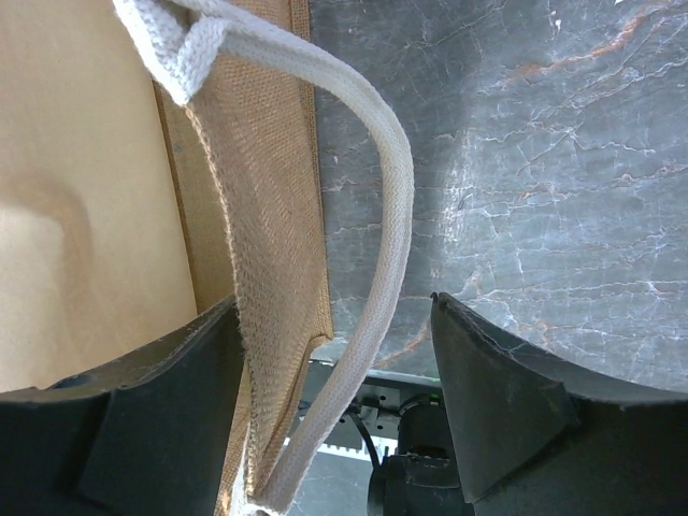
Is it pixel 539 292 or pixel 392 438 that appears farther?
pixel 392 438

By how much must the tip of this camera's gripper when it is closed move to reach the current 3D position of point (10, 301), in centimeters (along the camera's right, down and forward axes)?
(-19.1, 0.8, 9.1)

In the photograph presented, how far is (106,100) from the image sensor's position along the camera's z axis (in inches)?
11.59

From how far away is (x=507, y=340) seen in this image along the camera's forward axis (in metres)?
0.100

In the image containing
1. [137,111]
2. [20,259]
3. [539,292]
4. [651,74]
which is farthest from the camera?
[539,292]

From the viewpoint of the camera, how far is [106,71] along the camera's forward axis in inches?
11.47

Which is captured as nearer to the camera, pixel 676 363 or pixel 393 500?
pixel 393 500

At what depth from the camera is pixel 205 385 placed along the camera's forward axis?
103mm

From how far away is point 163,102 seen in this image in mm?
341

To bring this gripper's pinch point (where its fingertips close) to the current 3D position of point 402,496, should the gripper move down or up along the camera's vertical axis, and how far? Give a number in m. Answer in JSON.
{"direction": "down", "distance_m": 0.152}

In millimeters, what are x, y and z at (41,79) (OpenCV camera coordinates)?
(-180, -107, 247)

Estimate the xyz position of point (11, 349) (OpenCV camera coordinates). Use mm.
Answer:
(-194, 53, 242)

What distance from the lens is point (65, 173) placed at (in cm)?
26.8

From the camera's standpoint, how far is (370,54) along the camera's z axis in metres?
0.299

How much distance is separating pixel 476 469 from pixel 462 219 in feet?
0.844

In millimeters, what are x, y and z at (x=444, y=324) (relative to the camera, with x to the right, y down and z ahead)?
(31, 20, 130)

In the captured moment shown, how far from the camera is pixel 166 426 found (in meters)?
0.080

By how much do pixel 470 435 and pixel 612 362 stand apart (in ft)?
1.084

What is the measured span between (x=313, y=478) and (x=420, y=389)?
191mm

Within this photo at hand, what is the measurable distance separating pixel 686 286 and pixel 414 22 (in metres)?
0.289

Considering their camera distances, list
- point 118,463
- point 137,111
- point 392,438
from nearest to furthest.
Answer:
point 118,463 < point 137,111 < point 392,438

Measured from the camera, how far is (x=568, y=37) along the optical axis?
272 mm

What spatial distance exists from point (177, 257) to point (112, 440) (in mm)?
347

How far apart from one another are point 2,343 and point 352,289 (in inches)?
9.83

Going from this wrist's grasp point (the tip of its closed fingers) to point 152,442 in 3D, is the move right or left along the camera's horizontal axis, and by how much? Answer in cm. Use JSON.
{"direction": "left", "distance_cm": 3.2}

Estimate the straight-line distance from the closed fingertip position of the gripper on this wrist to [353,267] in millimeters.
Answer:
223

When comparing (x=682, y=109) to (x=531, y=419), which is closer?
(x=531, y=419)
